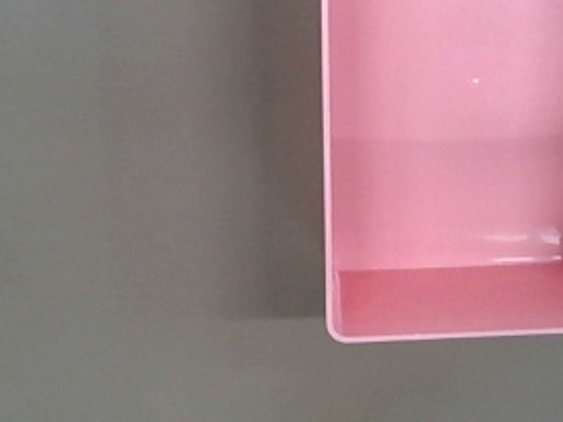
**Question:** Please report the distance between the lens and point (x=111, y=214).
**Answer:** Approximately 24.2 in

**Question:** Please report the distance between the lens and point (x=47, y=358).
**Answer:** Approximately 25.8 in

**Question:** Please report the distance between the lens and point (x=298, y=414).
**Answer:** Approximately 26.6 in

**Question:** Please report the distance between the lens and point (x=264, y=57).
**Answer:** Approximately 22.8 in

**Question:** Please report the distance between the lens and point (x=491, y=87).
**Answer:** Approximately 23.1 in

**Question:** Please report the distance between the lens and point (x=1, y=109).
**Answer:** Approximately 23.1 in

